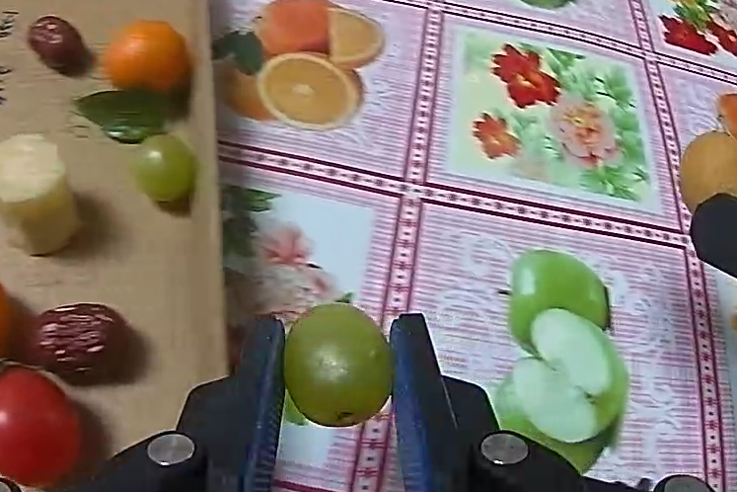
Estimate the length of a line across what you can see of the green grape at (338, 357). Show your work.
Physical size ≈ 2.6 cm
Opposite edges: (338, 302), (338, 427)
Size in pixels = 427 - 302 = 125 px
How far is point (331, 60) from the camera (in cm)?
27.6
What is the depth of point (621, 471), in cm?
16.8
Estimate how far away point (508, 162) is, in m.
0.248
